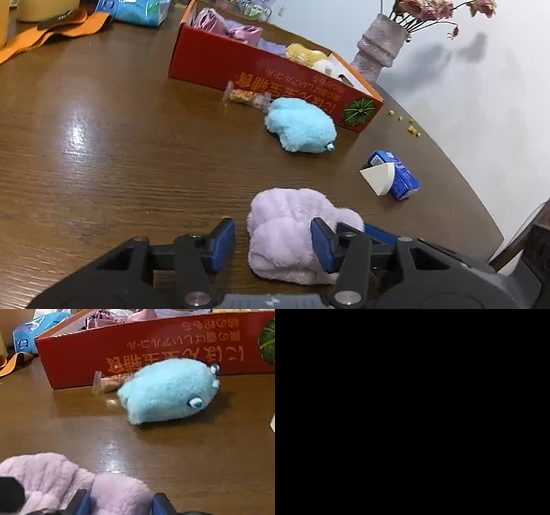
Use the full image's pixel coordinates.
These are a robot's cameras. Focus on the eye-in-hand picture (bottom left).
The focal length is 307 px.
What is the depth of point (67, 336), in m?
0.34
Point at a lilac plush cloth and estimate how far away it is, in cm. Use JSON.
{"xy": [113, 509], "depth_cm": 13.4}
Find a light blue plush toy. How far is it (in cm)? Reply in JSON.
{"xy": [168, 390], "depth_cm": 25.0}
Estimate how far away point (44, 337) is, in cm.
35.3
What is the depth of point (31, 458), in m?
0.17
